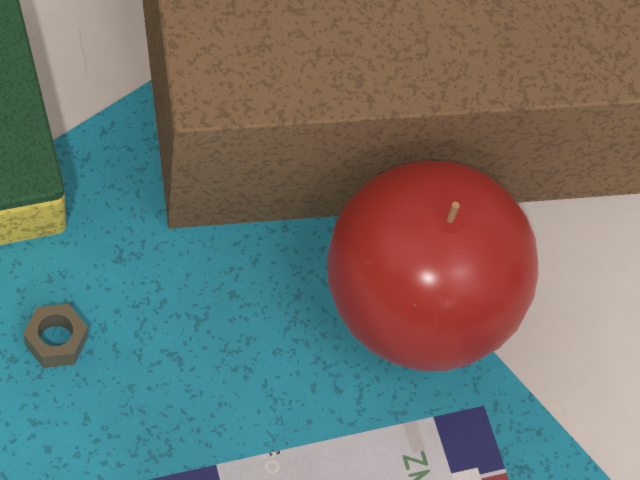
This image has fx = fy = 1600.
the nut at (53, 319) z-depth: 0.57 m
pixel (20, 41) depth from viewpoint: 0.59 m
pixel (452, 349) camera depth: 0.54 m
Euclidean pixel (452, 349)–the nut at (53, 319): 0.14 m
pixel (101, 302) observed depth: 0.58 m
camera range to pixel (429, 154): 0.57 m
